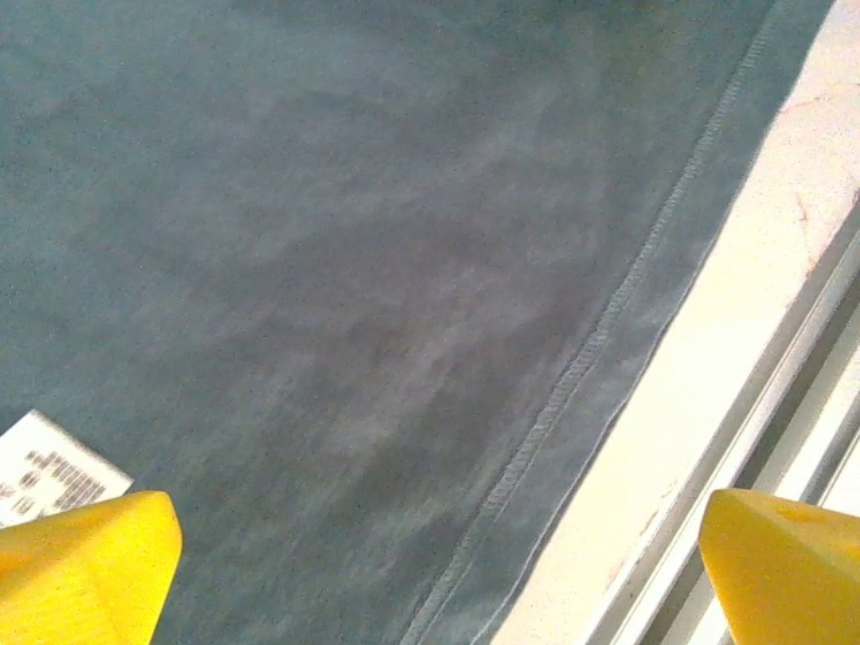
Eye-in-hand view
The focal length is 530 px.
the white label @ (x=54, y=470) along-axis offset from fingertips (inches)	1.2
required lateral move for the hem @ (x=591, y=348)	right
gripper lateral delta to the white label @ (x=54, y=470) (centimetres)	9.5 to the left
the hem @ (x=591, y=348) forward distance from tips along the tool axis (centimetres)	7.7
